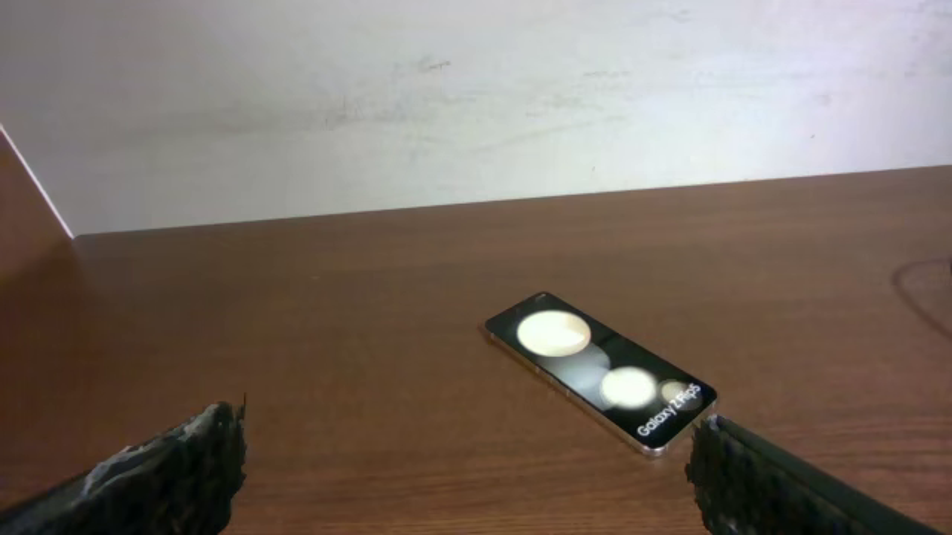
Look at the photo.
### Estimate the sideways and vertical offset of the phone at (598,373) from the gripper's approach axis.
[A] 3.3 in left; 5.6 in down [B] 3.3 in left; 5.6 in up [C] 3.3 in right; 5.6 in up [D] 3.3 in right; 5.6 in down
[D]

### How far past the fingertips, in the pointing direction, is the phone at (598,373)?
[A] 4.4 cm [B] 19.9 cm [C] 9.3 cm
[B]

